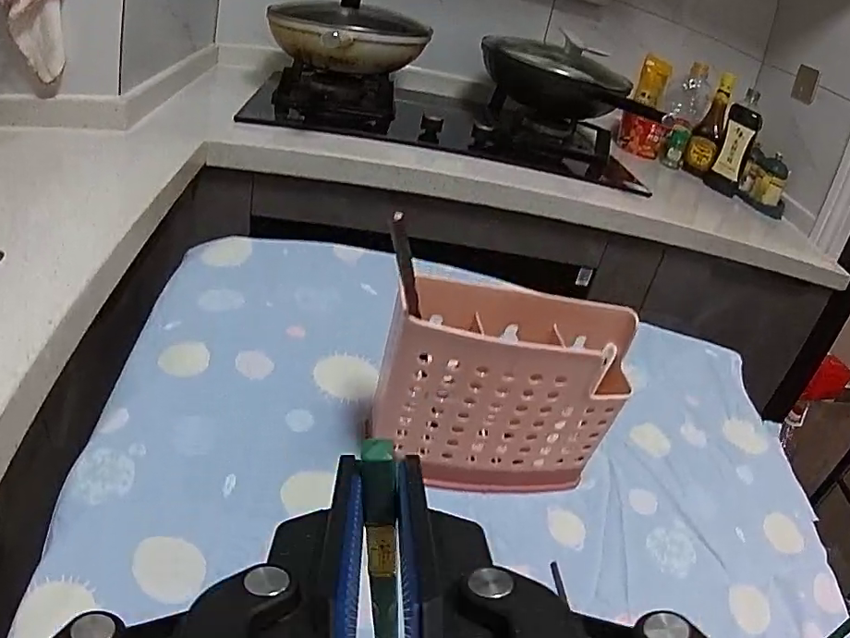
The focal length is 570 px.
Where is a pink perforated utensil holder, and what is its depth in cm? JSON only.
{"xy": [503, 387], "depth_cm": 37.3}
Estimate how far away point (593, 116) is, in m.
1.037
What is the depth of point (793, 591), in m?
0.370
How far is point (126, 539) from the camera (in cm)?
33.6
